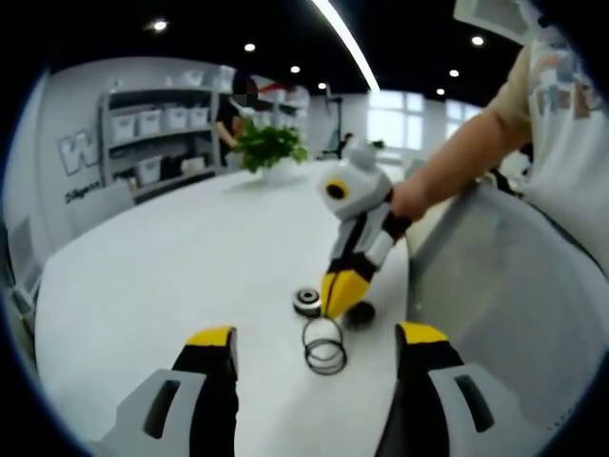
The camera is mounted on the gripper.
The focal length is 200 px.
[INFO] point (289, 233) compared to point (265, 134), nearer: Point (289, 233)
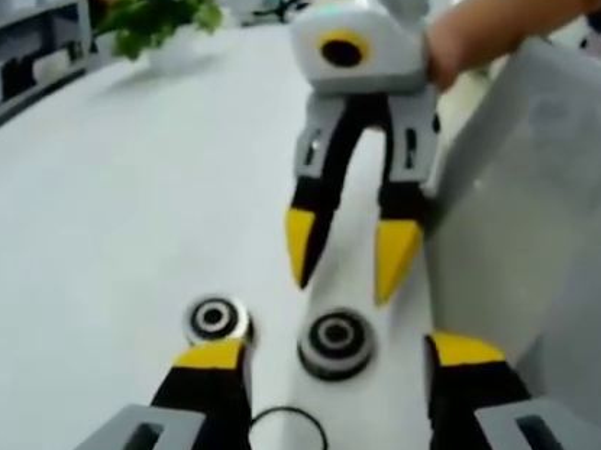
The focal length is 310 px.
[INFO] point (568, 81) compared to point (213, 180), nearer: Point (568, 81)
